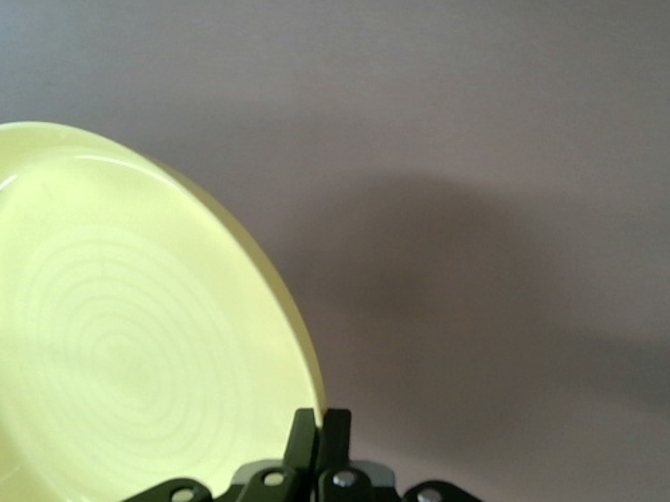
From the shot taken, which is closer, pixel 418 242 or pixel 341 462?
pixel 341 462

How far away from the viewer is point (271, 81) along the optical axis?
0.330m

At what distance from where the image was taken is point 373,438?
14.35 inches

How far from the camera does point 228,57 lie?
0.339 meters

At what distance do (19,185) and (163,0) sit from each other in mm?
216

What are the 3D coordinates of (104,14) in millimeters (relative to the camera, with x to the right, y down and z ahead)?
(-163, -168, 373)

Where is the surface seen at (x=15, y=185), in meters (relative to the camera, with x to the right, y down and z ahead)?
(-0.113, -0.023, 0.189)

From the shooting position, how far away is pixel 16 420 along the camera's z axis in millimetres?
226

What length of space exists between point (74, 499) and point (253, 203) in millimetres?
201

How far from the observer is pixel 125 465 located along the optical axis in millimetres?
214

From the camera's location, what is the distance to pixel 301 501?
0.118 m

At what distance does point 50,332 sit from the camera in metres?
0.209

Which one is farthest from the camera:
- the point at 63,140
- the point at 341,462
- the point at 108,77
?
the point at 108,77

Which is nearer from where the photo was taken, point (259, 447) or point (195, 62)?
point (259, 447)

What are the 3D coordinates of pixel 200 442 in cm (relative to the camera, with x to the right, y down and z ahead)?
(-4.9, 7.0, 19.2)

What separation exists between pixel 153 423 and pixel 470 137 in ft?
0.698

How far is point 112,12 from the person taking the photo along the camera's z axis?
14.55 inches

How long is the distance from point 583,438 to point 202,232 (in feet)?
0.865

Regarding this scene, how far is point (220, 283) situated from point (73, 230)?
0.062 metres

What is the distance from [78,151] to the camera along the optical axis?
0.558 feet

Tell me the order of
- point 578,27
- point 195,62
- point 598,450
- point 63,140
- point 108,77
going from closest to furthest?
point 63,140
point 578,27
point 598,450
point 195,62
point 108,77

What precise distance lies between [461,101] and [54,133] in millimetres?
204

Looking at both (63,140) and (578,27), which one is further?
(578,27)
